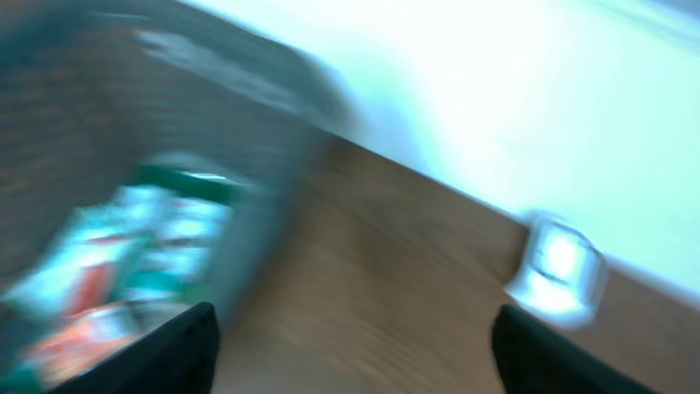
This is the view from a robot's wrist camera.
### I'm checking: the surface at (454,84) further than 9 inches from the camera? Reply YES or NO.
YES.

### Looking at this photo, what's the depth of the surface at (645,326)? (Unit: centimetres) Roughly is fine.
58 centimetres.

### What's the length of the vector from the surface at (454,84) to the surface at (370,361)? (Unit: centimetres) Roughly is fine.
40 centimetres.

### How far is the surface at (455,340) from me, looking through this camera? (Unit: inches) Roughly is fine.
21 inches.

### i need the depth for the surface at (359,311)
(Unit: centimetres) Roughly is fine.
52 centimetres.

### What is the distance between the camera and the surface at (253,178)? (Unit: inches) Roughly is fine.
22 inches.

